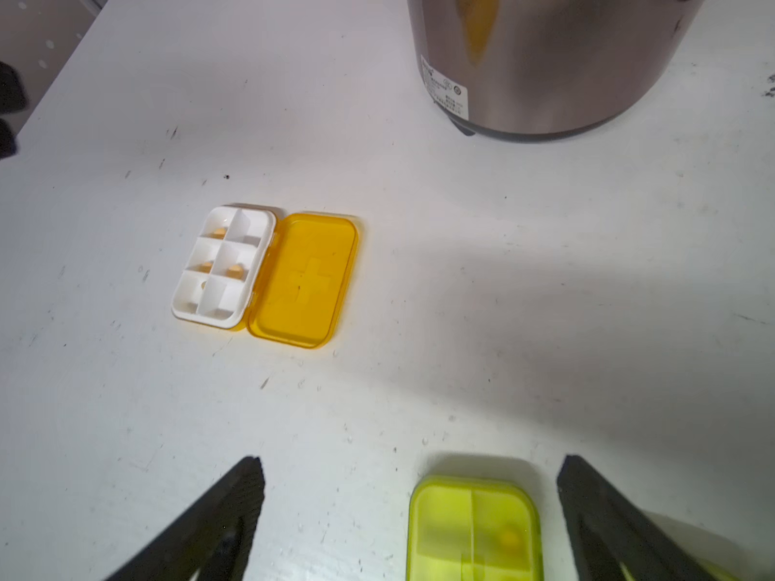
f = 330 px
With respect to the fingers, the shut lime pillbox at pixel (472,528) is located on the right.
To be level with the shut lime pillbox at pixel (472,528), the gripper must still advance 4 centimetres.
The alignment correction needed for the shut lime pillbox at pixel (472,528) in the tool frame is 3 centimetres right and 10 centimetres down.
